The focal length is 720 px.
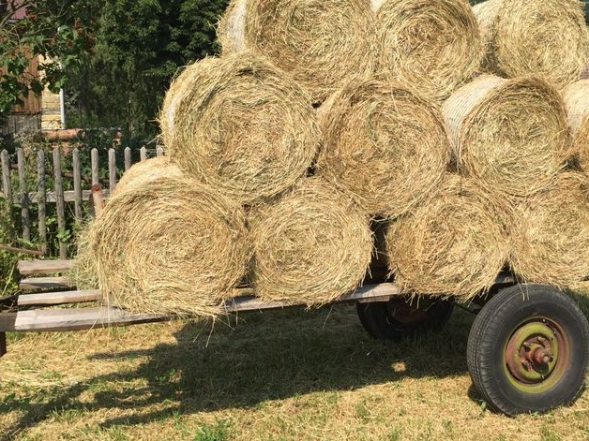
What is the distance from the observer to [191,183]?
13.4 feet

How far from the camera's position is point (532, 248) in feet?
15.0

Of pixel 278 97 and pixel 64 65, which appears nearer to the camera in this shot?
pixel 278 97

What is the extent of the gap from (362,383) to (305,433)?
3.14 feet

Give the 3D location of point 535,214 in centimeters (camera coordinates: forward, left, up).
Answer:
(454, -155, 3)

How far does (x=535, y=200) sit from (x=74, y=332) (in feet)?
14.7

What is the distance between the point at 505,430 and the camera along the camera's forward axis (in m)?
4.51

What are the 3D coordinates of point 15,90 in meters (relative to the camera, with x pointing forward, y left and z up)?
(8.71, 3.26, 1.53)

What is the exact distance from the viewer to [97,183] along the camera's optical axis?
740 cm

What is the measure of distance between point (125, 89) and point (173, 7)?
894 cm

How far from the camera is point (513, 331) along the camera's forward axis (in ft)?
15.3

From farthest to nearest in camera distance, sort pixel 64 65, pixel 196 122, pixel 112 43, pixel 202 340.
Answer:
pixel 112 43 → pixel 64 65 → pixel 202 340 → pixel 196 122

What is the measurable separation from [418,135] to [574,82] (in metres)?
1.48

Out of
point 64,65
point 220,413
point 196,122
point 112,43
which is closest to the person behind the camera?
point 196,122

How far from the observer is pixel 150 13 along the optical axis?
21769mm

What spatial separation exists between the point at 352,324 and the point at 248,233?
306cm

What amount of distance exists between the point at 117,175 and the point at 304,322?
3025 mm

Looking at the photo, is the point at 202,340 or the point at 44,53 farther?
the point at 44,53

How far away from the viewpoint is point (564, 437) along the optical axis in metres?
4.39

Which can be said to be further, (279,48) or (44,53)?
(44,53)

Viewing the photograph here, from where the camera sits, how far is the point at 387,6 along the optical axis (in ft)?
15.1

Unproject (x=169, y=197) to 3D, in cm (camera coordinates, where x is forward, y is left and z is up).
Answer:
(407, 69, 13)

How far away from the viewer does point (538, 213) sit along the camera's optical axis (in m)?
4.54
